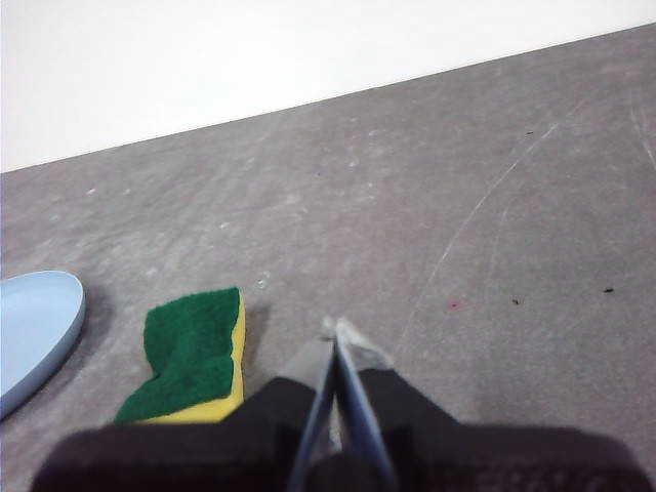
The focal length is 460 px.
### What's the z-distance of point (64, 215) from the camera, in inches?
25.1 inches

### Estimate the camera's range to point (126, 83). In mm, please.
799 millimetres

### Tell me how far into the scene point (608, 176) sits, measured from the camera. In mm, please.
371 millimetres

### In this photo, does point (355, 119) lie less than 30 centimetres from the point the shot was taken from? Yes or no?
no

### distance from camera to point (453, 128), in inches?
20.9 inches

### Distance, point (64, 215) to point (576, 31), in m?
0.766 metres

